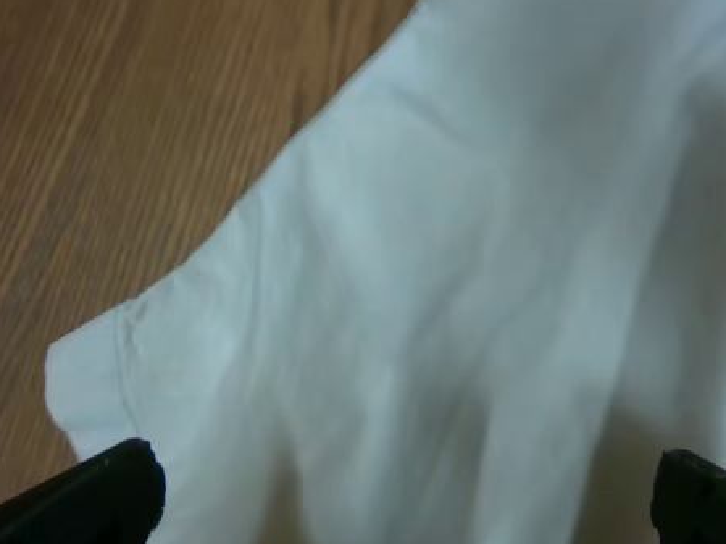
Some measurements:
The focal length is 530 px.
### The cloth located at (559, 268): nearer than 7.5 cm to the end effector's fingertips? Reply YES or NO.
NO

